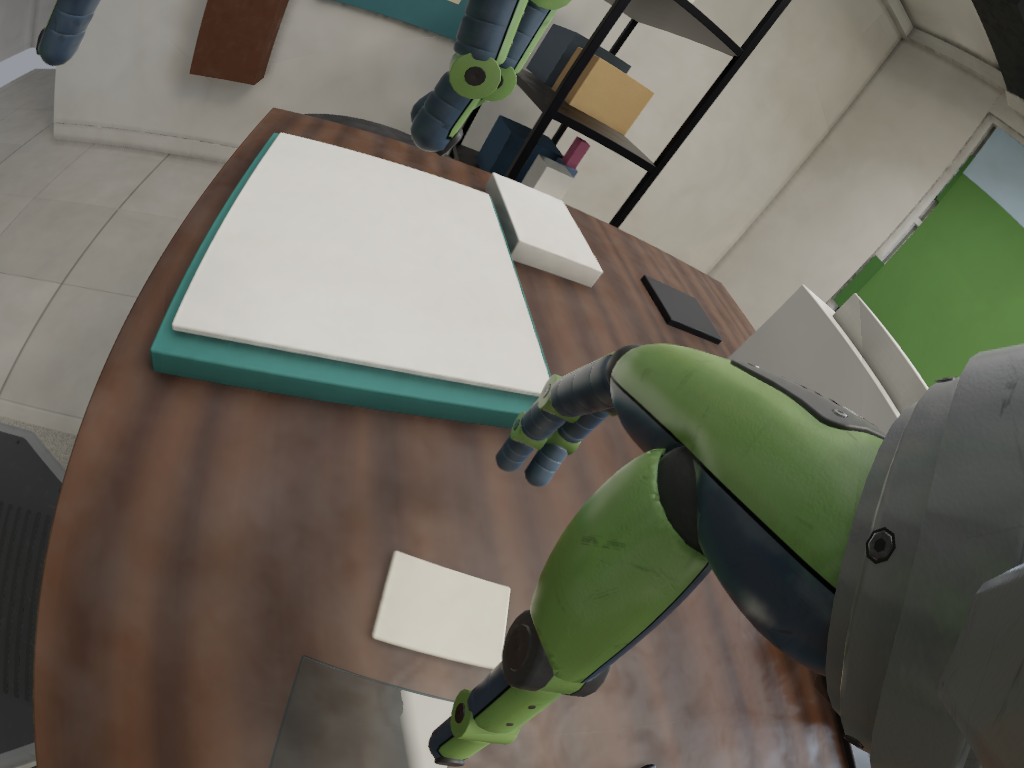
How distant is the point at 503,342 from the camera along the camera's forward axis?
33.4cm

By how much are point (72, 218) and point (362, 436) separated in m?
1.807

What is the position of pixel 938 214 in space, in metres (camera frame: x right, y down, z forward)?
(2.140, -0.850, 1.390)

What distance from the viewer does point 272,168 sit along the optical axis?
0.336 metres

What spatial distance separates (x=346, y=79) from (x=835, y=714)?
225.5 centimetres

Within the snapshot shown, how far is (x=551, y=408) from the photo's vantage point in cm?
18.1

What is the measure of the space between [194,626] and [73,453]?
11.2 cm

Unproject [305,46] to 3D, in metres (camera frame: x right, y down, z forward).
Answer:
(-0.840, -1.374, 1.315)

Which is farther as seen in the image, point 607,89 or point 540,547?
point 607,89

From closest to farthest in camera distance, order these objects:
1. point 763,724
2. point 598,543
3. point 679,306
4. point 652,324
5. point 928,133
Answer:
point 598,543, point 763,724, point 652,324, point 679,306, point 928,133

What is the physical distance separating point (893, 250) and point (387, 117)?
2608 millimetres

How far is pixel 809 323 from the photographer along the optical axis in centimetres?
40.8

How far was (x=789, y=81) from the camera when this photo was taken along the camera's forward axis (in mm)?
1709

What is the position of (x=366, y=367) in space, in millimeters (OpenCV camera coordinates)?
(-89, -10, 264)

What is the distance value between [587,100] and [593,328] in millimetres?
897

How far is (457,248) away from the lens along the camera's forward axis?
390 mm

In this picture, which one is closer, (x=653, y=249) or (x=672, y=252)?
(x=653, y=249)

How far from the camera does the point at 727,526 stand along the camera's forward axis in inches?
2.38

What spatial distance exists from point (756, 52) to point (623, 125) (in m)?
1.410

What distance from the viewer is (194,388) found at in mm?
214

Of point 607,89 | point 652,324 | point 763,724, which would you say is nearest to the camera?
point 763,724

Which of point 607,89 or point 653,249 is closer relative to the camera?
point 653,249

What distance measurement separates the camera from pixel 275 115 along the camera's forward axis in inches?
18.27
